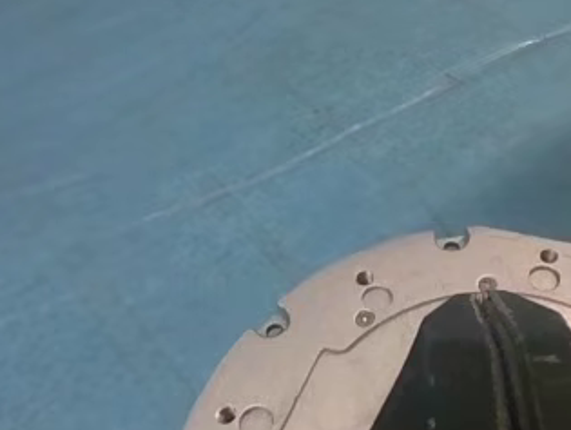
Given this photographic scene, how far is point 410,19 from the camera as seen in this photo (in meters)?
0.236

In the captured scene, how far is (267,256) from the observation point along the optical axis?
0.579ft

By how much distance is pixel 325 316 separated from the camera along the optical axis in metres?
0.114

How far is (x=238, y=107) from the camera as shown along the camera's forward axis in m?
0.220

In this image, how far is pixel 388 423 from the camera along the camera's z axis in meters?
0.070

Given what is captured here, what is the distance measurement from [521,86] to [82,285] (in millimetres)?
130

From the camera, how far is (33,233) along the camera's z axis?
0.200 meters

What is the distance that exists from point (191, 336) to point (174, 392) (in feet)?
0.047

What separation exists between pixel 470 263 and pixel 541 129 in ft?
0.295

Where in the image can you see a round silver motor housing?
[365, 412]

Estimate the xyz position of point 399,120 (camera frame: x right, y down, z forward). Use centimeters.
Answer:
(3.2, -2.6, 20.2)

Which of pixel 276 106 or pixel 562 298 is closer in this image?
pixel 562 298

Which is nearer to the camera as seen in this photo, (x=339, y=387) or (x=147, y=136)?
(x=339, y=387)

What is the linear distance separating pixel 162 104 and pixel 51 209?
0.155 feet

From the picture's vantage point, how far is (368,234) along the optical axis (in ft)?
0.573

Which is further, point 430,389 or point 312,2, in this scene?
point 312,2

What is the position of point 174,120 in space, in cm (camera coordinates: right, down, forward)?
(-3.2, -2.7, 22.1)

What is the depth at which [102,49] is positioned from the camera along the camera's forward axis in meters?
0.256
